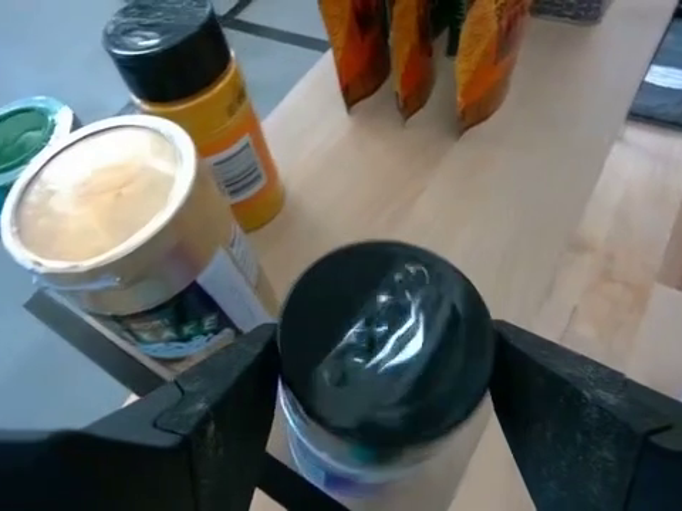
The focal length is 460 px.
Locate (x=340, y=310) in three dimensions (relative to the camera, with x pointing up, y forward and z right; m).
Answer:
(-0.011, 0.094, 0.000)

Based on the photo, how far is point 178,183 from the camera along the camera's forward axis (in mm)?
126

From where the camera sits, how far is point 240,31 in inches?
81.07

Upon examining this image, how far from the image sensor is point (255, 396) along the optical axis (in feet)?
0.27

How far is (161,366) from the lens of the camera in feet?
0.56

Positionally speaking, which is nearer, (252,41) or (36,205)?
(36,205)

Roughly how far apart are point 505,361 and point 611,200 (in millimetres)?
380

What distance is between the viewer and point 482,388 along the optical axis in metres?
0.09

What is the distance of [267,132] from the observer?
11.63 inches

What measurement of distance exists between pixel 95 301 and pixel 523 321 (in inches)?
6.65

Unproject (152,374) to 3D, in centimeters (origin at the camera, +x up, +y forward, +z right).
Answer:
(-4.9, 18.8, -7.8)

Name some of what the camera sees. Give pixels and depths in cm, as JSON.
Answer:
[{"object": "black lid", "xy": [171, 53], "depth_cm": 16.7}, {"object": "green-lidded jar", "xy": [12, 138], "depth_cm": 15.6}, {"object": "black-lidded jar", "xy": [384, 352], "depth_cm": 8.8}, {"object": "tan-lidded jar", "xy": [110, 192], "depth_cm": 12.9}]

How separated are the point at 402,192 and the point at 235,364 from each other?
0.19 metres

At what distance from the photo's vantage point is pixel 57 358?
1.28 m

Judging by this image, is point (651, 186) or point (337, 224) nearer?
point (337, 224)

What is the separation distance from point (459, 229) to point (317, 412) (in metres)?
0.17

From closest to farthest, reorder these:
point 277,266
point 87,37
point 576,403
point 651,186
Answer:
1. point 576,403
2. point 277,266
3. point 651,186
4. point 87,37

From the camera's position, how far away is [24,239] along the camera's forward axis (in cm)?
12.3
